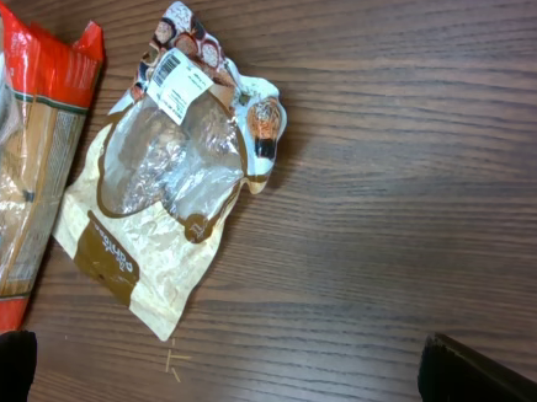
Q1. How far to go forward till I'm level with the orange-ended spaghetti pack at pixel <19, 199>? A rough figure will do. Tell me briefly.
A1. It's 23 centimetres.

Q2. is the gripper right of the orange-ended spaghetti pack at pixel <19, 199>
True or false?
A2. True.

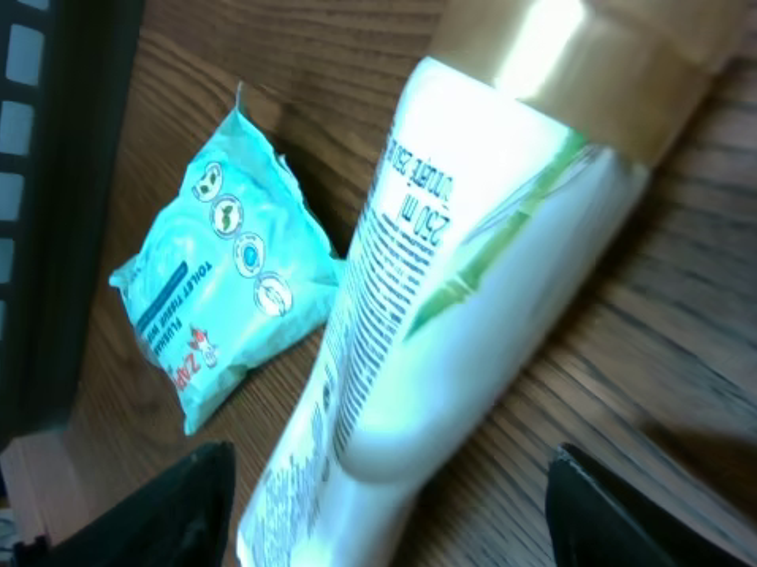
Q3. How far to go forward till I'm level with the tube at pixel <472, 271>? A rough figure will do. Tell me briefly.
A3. It's 1 centimetre.

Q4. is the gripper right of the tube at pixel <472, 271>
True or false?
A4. False.

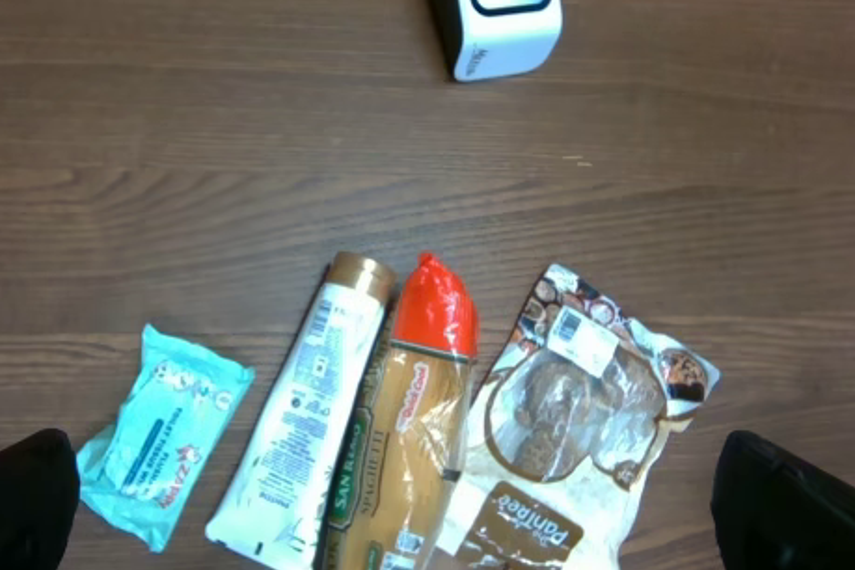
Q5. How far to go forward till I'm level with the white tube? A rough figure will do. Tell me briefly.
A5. It's 24 centimetres.

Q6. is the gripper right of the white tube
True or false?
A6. True.

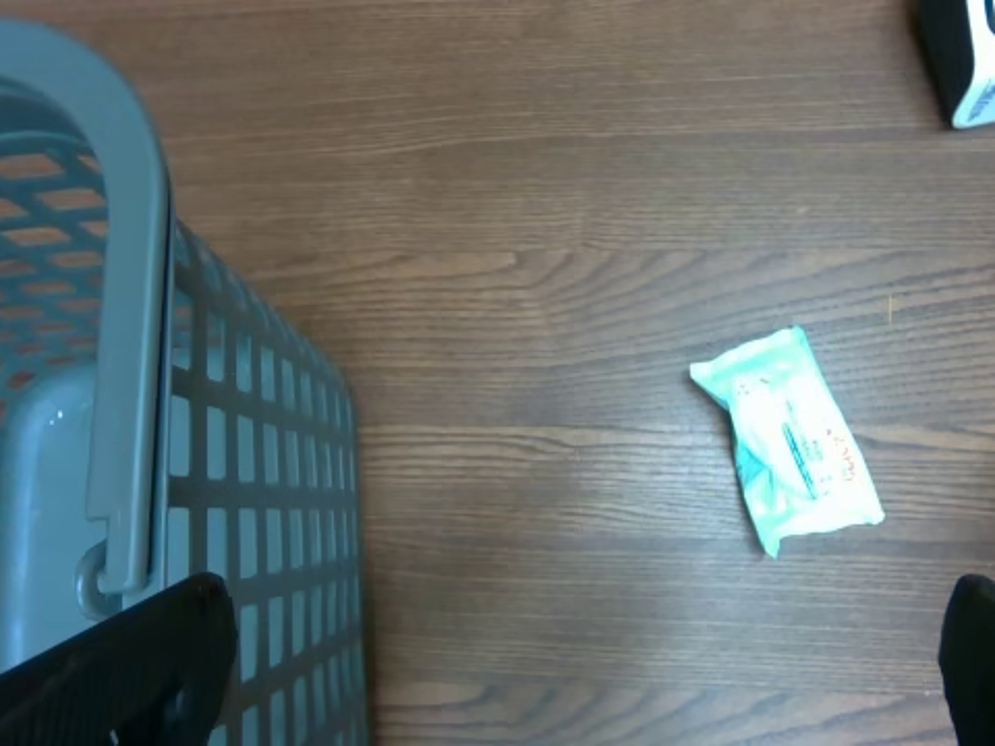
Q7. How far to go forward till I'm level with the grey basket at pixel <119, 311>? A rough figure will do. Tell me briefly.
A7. It's 9 centimetres.

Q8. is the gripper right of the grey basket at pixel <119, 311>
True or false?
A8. True.

